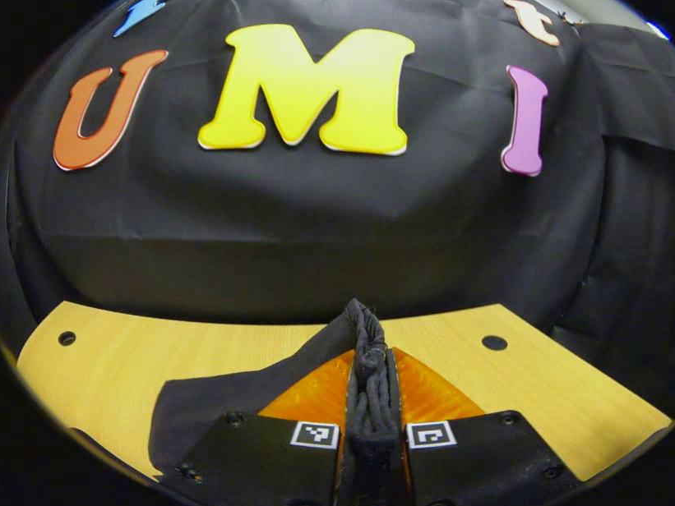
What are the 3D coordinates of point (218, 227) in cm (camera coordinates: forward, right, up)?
(39.7, -19.6, 4.6)

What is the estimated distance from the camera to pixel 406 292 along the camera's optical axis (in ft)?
1.69

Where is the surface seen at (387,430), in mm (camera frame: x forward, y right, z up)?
(71, 14, -70)

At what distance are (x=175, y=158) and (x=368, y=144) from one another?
0.33 meters

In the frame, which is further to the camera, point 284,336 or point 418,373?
point 284,336

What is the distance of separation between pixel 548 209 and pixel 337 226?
1.749 feet

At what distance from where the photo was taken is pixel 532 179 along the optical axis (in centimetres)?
45.8

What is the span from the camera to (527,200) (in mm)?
481

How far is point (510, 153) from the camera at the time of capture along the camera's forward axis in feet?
1.38

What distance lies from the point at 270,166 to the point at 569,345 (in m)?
0.94

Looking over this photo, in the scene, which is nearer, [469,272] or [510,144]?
[510,144]

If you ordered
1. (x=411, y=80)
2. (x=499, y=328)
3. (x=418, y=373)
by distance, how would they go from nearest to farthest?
1. (x=418, y=373)
2. (x=411, y=80)
3. (x=499, y=328)

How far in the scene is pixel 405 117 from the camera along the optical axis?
0.39 m

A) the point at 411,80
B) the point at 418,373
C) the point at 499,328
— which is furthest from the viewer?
the point at 499,328

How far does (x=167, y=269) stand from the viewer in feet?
1.32

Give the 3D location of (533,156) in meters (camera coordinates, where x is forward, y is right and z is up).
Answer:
(0.427, 0.426, 0.249)

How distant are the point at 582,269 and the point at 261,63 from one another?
1.00 m

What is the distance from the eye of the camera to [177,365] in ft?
1.08

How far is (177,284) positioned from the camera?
417 mm

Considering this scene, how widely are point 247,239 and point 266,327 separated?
0.637 feet

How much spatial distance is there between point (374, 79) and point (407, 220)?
301 millimetres

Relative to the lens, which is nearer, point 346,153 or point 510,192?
point 346,153

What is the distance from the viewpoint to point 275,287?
1.505ft
